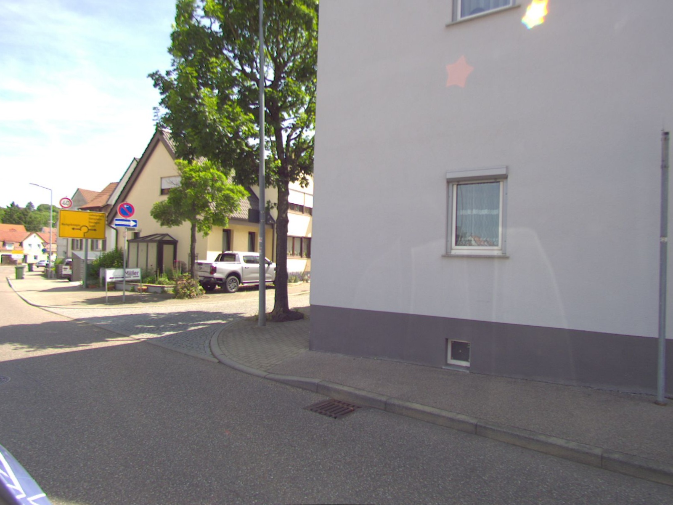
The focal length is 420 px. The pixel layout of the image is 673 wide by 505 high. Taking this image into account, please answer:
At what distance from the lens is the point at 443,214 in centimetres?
589

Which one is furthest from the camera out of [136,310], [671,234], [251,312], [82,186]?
[82,186]

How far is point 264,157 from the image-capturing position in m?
9.29

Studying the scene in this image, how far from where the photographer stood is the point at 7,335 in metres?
7.77

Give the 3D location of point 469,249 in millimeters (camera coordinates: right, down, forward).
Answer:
(1796, -40, 5692)

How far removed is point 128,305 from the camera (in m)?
14.4

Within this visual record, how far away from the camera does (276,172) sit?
1017 cm

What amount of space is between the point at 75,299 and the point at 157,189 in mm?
9006

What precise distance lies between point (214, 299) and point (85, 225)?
41.0ft

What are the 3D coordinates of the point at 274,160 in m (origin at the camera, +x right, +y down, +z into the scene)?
(-1.45, -2.11, 9.85)

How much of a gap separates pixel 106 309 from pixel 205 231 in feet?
21.4

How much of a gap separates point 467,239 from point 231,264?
15.0 meters

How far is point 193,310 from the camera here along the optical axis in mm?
12221

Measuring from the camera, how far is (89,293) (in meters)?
17.9

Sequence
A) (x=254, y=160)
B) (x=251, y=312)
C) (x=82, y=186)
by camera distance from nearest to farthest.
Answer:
(x=254, y=160) < (x=251, y=312) < (x=82, y=186)

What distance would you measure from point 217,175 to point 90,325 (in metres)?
8.30

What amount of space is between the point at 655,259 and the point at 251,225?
21.0 meters

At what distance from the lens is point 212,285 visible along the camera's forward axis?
2025 cm

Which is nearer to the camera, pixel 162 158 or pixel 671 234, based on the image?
pixel 671 234

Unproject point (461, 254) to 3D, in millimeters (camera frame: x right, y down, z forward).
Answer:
(1705, 30, 5749)

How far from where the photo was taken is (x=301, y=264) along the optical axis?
1039 inches

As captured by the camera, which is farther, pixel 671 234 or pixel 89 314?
pixel 89 314

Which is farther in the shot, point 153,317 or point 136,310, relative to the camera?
point 136,310
